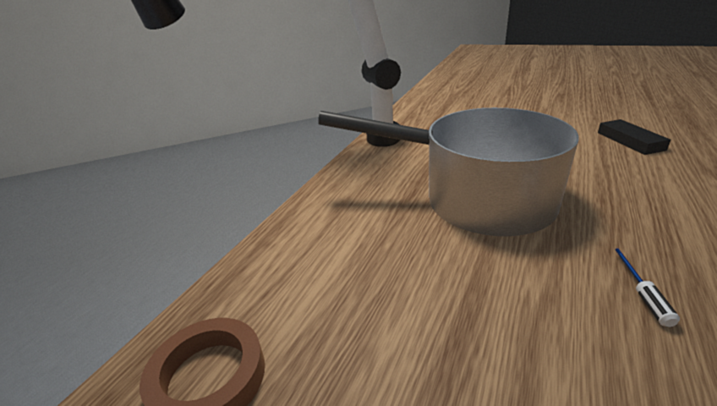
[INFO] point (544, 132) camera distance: 61 centimetres
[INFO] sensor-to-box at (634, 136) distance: 72 centimetres
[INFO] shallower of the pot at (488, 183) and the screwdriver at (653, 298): the screwdriver
